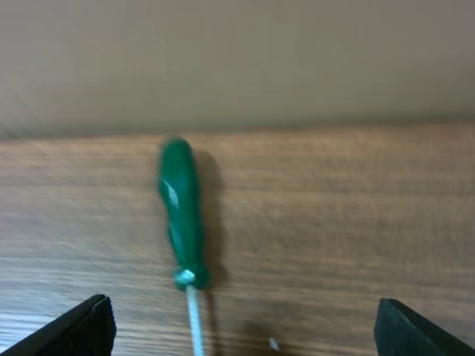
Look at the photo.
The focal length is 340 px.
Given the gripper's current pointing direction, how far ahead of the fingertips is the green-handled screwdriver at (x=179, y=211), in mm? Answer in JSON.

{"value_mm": 62}

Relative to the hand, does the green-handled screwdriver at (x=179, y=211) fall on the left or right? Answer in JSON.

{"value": "left"}

